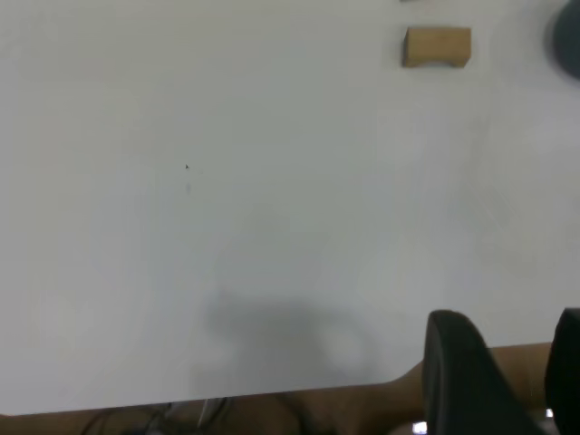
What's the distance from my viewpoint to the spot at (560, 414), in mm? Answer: About 109 mm
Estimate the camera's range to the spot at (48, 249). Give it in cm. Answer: About 56.2 cm
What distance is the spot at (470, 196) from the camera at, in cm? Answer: About 55.3 cm
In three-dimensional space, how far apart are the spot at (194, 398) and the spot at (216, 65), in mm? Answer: About 336 mm
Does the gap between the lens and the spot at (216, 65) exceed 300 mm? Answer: Yep
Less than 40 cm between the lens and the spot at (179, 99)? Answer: Nope
